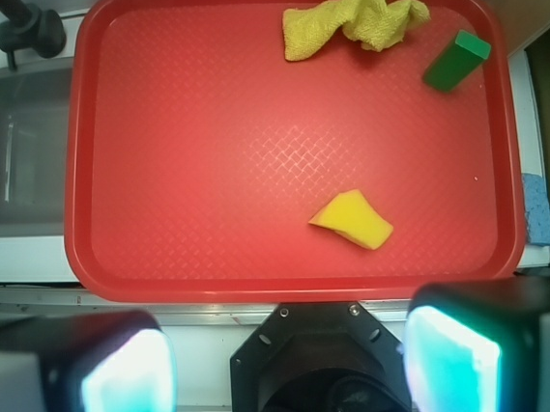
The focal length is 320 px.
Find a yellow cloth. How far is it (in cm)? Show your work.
Position in the image: (352, 21)
Endpoints: (283, 26), (429, 10)
Size in pixels = sqrt((429 - 283)**2 + (26 - 10)**2) = 147 px
Real size ~ 12.9 cm
Distance from the camera = focal length * real size / size in pixels = 320 * 12.9 / 147 = 28.1 cm
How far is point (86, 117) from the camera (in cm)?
28.3
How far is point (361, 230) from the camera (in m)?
0.274
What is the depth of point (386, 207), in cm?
29.1
